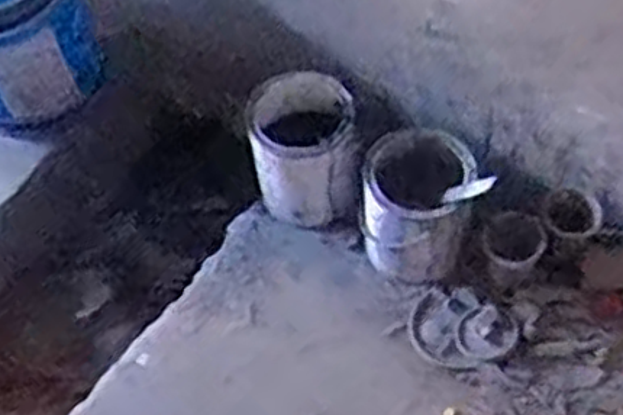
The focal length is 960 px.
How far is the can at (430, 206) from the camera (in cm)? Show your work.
Opposite edges: (423, 128), (423, 283)
Physical size ≈ 24.4 cm
Apparent size = 283 - 128 = 155 px
Depth = focal length · physical size / apparent size = 960 · 24.4 / 155 = 151.1 cm
